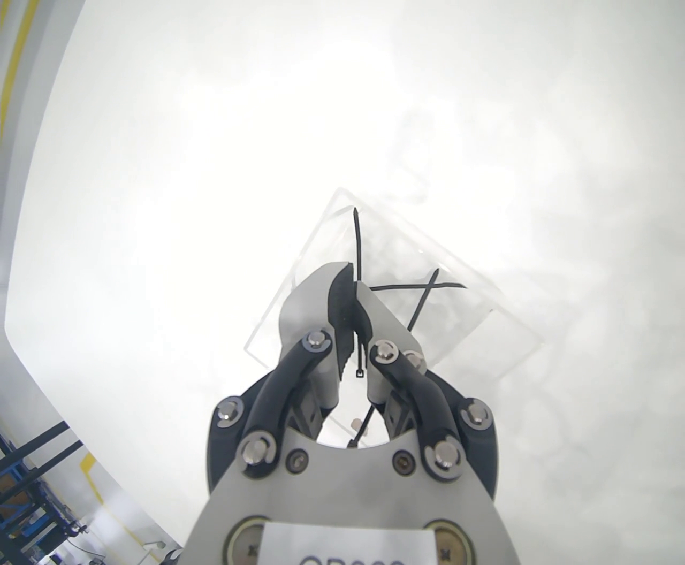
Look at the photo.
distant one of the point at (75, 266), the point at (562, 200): The point at (75, 266).
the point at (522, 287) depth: 121 millimeters.
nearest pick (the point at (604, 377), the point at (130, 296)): The point at (604, 377).
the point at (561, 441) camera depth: 137 millimeters.
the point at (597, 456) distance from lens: 133 millimeters.
